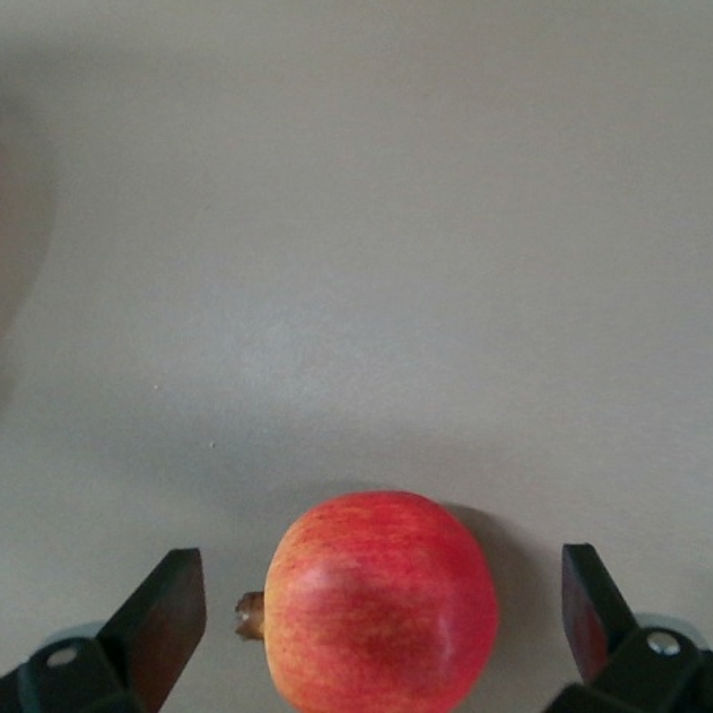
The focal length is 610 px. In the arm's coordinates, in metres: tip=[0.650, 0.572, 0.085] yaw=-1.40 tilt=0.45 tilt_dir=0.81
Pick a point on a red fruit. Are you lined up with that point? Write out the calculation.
Red fruit: pixel (373, 617)
Going straight down, the gripper lands at: (406, 551)
Gap right in the image ≈ -0.008 m
Gap up in the image ≈ -0.018 m
Image right, in the arm's axes = (cos(yaw), sin(yaw)) = (cos(-1.40), sin(-1.40)) = (0.170, -0.985)
Image up, in the arm's axes = (-sin(yaw), cos(yaw)) = (0.985, 0.170)
Move = gap right × image right + gap up × image up = -0.008 × (0.170, -0.985) + (-0.018) × (0.985, 0.170) = (-0.019, 0.005) m
Target = tip + move = (0.650, 0.572) + (-0.019, 0.005) = (0.631, 0.577) m
Distance to move = √((-0.019)² + 0.005²) = 0.01965 m
Lined up (within 0.02 m)? 0.01965 < 0.02, so yes
